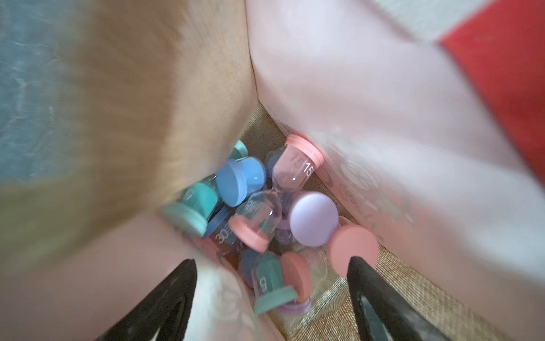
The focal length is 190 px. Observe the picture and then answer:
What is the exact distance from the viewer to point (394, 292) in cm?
6.6

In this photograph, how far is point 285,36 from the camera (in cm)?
8.2

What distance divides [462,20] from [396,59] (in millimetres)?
15

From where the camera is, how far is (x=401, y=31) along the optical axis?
0.164 ft

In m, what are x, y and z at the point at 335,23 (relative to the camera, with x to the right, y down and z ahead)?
(0.021, -0.043, 0.062)

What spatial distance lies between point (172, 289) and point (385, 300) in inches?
3.09

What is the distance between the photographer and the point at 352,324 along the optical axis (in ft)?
0.66

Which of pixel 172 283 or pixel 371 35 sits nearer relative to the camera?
pixel 371 35

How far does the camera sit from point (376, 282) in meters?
0.07

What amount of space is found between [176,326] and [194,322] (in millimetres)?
53

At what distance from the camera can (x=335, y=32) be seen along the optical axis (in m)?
0.06

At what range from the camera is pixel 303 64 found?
8.6cm

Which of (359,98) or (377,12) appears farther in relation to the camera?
(359,98)

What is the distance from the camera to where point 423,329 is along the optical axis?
0.05 metres

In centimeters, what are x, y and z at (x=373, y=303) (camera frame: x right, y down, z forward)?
(3.8, 4.9, 7.1)
